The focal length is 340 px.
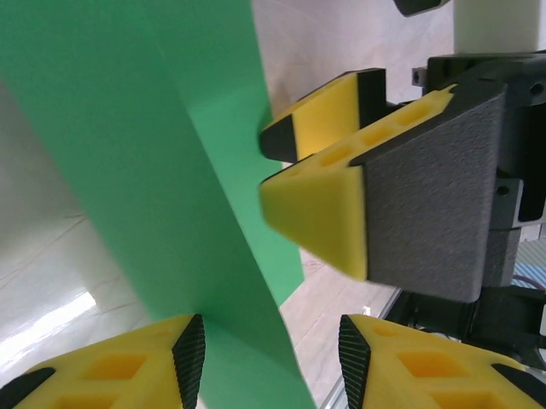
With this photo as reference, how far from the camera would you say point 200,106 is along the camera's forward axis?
0.15 metres

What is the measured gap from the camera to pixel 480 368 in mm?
62

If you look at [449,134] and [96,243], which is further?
[96,243]

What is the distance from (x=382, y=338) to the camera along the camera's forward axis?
0.241 ft

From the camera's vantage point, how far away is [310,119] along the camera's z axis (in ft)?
0.59

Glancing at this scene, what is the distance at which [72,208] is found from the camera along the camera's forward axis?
0.386 feet

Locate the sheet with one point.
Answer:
(127, 129)

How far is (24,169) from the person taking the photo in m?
0.10

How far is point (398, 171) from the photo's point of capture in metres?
0.08

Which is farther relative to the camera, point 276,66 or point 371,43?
point 371,43

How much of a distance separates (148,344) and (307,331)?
207mm

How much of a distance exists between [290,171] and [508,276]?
2.90 inches

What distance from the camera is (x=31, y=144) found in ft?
0.35

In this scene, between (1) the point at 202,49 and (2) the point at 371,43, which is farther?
(2) the point at 371,43

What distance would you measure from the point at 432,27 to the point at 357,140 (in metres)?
0.37

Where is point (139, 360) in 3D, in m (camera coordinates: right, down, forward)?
(-0.027, 0.033, 0.071)

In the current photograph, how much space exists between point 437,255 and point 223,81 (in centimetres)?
12.1

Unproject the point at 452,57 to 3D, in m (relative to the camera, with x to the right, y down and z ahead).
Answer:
(0.069, -0.055, 0.124)
